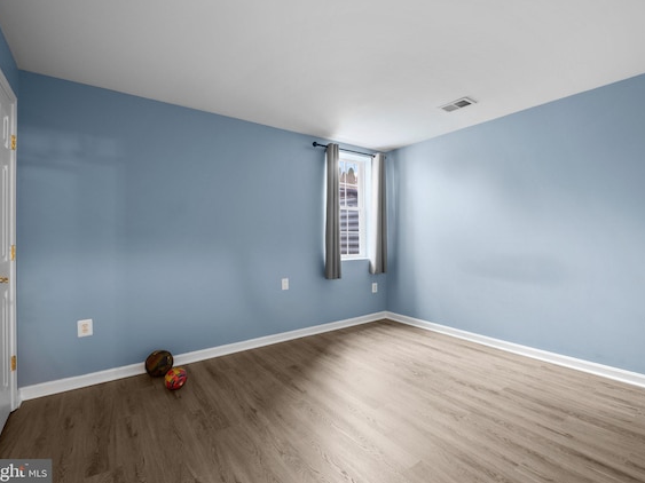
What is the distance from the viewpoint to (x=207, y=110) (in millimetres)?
3349

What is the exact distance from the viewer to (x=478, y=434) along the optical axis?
1.95m

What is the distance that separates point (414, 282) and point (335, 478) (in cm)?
309

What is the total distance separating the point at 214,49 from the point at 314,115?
4.24 ft

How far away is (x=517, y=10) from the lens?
1828mm

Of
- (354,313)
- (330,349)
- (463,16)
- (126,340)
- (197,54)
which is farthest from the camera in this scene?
(354,313)

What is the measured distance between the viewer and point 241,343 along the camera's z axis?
354 centimetres

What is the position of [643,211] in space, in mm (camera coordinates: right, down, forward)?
(2568, -243, 2495)

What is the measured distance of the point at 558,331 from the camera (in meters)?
3.00

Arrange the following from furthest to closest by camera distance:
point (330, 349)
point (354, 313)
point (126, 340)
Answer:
point (354, 313) > point (330, 349) > point (126, 340)

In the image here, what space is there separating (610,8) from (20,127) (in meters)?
4.01

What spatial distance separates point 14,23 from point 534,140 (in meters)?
4.09

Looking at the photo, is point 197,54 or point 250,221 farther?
point 250,221

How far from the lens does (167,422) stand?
7.16 feet

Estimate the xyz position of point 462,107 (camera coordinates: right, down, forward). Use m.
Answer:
(1.37, -1.32, 3.15)

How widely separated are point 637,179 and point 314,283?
3247mm

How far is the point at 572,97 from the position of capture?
9.37 feet

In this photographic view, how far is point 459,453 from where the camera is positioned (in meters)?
1.78

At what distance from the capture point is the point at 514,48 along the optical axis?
2.18 metres

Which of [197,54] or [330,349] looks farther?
[330,349]

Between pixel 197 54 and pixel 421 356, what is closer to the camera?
pixel 197 54

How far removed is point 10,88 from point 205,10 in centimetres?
149

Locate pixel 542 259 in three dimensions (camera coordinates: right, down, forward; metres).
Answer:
(2.16, 0.17, 3.11)
